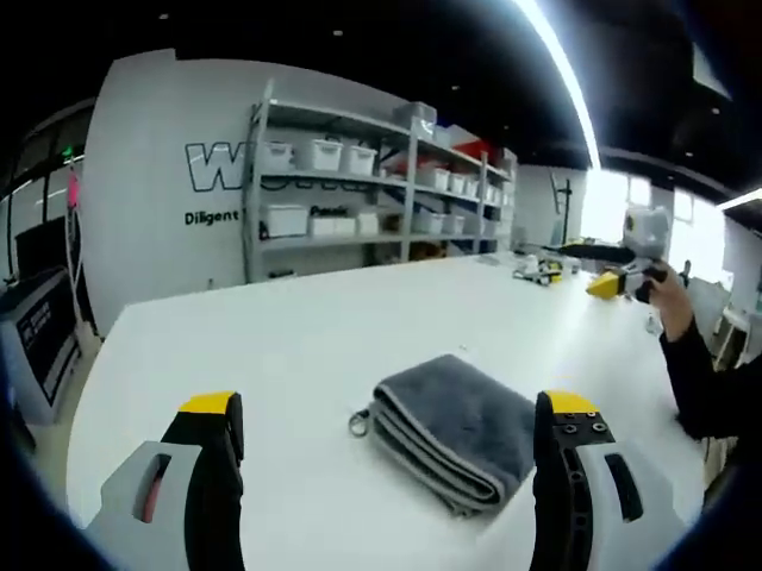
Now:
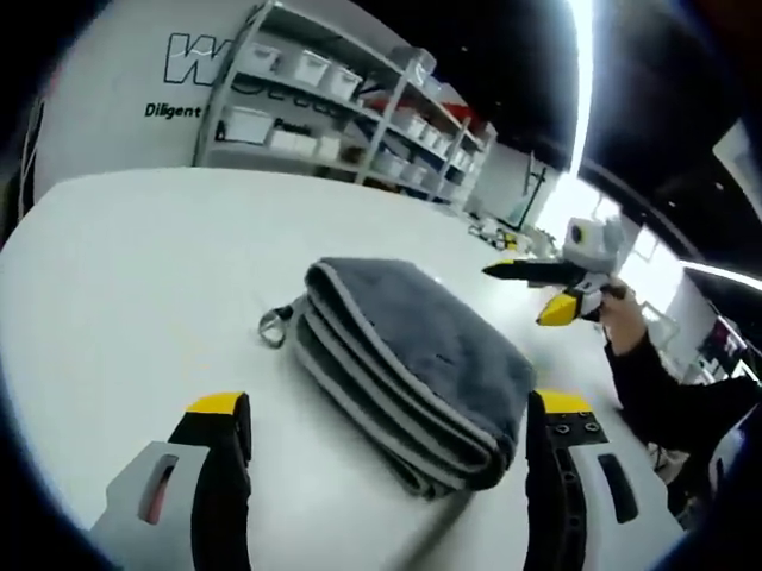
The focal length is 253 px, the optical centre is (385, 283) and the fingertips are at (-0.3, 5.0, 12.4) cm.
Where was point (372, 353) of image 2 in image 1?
[418, 436]
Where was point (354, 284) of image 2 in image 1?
[404, 394]
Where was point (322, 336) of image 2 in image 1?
[389, 428]
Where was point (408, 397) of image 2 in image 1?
[443, 460]
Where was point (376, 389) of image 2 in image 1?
[428, 457]
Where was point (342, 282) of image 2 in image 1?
[396, 396]
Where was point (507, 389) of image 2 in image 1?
[518, 440]
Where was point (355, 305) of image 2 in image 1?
[405, 409]
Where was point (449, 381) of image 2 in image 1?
[470, 444]
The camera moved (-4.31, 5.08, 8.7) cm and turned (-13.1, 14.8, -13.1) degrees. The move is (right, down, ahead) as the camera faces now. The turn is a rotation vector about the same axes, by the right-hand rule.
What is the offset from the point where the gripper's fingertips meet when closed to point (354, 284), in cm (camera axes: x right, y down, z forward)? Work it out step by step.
In image 1: (404, 394)
Lens distortion: too large to triangulate
Depth ≈ 17.6 cm
Right of the camera = (x − centre x) × depth ÷ focal length = (354 − 385) × 17.6 ÷ 253 = -2.2 cm
Down from the camera = (y − centre y) × depth ÷ focal length = (284 − 283) × 17.6 ÷ 253 = 0.1 cm
From the fingertips = (right, down, depth) − fingertips = (-2.2, 0.1, 17.6) − (-0.3, 5.0, 12.4) = (-1.9, -4.9, 5.2) cm
Is that point where the fingertips would close? no
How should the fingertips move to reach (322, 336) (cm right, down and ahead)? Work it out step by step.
In image 1: (389, 428)
Lens distortion: noticeable, but triangulation still works here
Corrected for the turn = (389, 428) rotated by (13.1, -14.8, 13.1) degrees = (300, 354)
Disparity in x = 300 − 322 = -22 px
Pixels from centre = 300 − 385 = -85 px
Depth = (focal length × move right − pixels from centre × move ahead) ÷ disparity = (253 × (-4.31) − (-85) × 8.7) ÷ (-22) = (-1090.43 − (-739.5)) ÷ (-22) = -350.93 ÷ (-22) = 16.0 cm
Right of the camera = (x − centre x) × depth ÷ focal length = (322 − 385) × 16.0 ÷ 253 = -4.0 cm
Down from the camera = (y − centre y) × depth ÷ focal length = (336 − 283) × 16.0 ÷ 253 = 3.4 cm
From the fingertips = (right, down, depth) − fingertips = (-4.0, 3.4, 16.0) − (-0.3, 5.0, 12.4) = (-3.7, -1.6, 3.6) cm
Is that point where the fingertips would close? no
